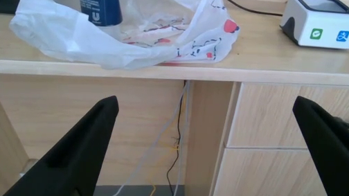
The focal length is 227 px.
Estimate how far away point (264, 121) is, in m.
0.367
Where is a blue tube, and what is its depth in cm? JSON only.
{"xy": [100, 0], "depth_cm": 30.6}
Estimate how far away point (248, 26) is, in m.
0.473
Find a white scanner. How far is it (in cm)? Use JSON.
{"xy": [319, 21], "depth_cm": 36.9}
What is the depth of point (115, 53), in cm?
21.0
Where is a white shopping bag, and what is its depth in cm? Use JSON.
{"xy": [143, 39], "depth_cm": 35.9}
